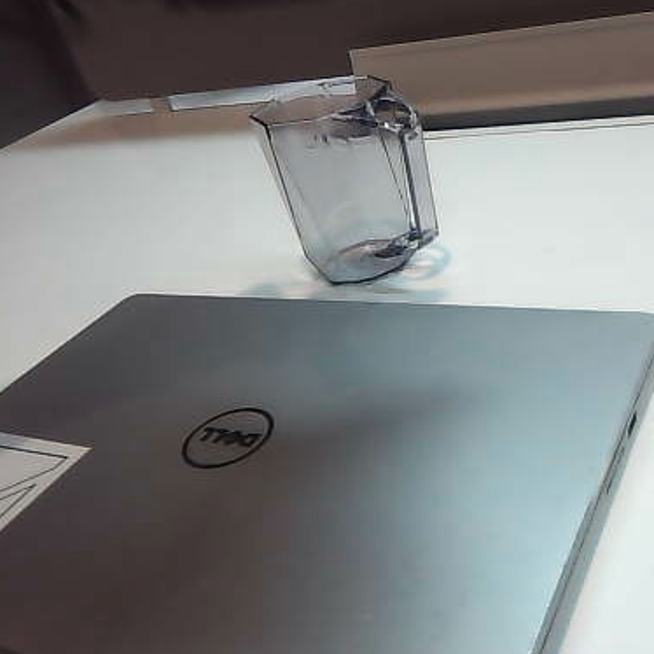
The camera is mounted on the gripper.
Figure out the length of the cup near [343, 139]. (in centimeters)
11.8 cm.
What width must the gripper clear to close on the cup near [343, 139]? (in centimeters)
8.4 cm.
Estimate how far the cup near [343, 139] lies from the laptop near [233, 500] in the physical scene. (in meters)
0.222 m.
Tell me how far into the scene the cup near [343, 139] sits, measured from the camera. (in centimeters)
43.0 cm.
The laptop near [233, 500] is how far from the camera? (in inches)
11.8 in.
